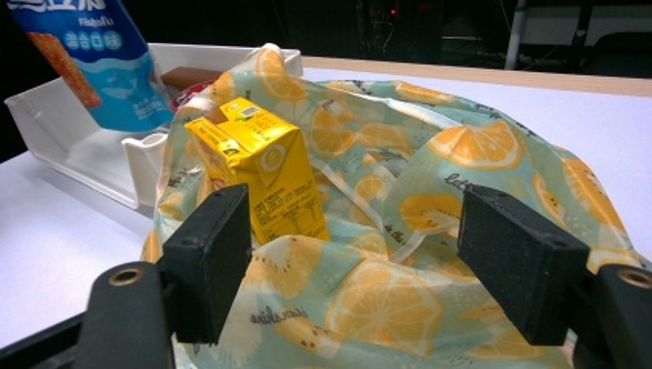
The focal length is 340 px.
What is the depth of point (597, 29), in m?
1.286
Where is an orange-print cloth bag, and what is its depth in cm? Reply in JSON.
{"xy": [368, 299], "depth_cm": 13.0}
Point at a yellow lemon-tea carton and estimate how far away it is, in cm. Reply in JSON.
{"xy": [249, 146], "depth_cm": 16.0}
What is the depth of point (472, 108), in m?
0.177
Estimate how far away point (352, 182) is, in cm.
25.4
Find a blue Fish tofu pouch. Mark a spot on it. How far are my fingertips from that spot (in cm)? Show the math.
Where the fingertips would meet: at (351, 203), depth ≈ 11.2 cm
Blue Fish tofu pouch: at (82, 33), depth ≈ 31.2 cm
Forward = object depth − fingertip depth = 31.2 − 11.2 = 20.0 cm
Right of the fingertips ≈ -23.8 cm
Down from the fingertips ≈ -14.9 cm
Straight-line distance = √(forward² + right² + down²) = √(20.0² + (-23.8)² + (-14.9)²) = 34.5 cm
